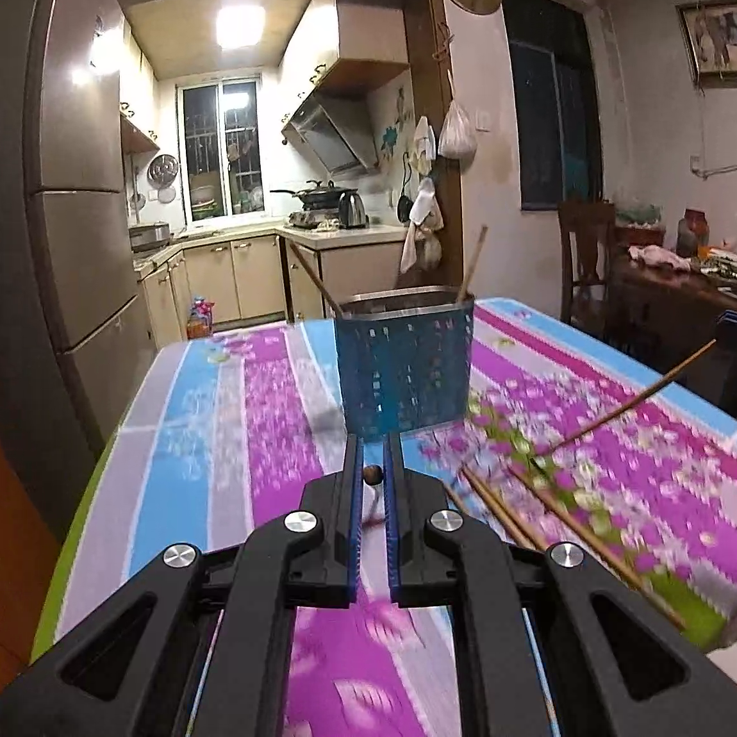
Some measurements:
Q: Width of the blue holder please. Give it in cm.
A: ~14 cm
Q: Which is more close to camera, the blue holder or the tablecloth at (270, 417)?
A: the blue holder
